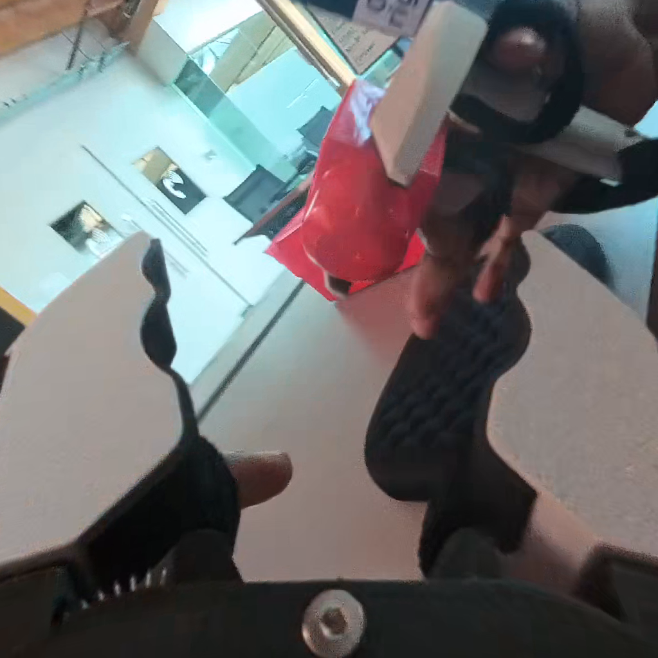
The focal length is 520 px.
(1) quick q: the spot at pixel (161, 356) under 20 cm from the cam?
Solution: yes
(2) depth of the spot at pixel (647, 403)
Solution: about 7.8 cm
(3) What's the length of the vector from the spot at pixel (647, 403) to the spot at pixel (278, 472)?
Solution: about 10.8 cm
